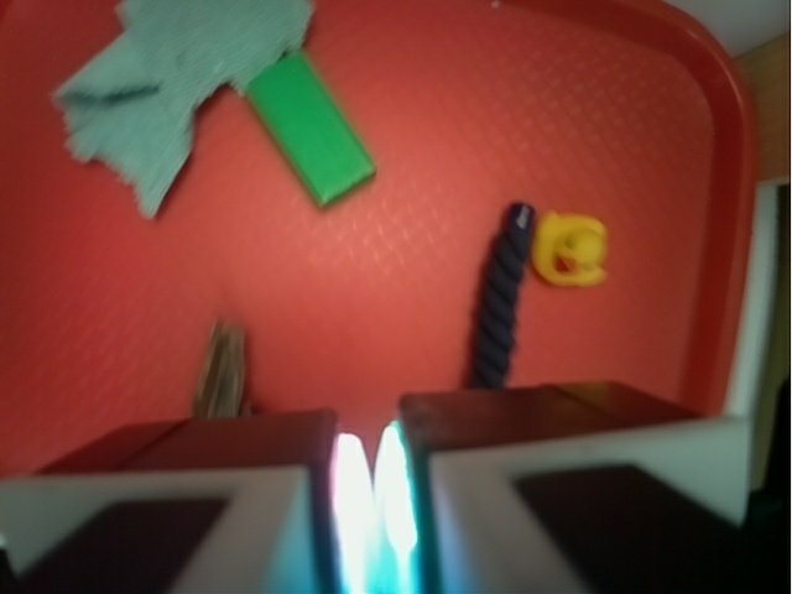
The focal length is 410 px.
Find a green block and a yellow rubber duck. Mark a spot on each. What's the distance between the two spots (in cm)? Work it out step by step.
Green block: at (292, 102), depth ≈ 17.5 cm
Yellow rubber duck: at (571, 241), depth ≈ 17.6 cm
Gap across the image ≈ 13.6 cm
Depth gap = 17.6 - 17.5 = 0.1 cm
Distance = sqrt(gap across the image^2 + depth gap^2) = sqrt(13.6^2 + 0.1^2) = 13.6 cm
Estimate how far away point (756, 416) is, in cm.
20.4
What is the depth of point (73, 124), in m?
0.171
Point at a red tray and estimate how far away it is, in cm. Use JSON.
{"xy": [603, 108], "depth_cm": 19.1}
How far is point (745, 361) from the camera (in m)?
0.207
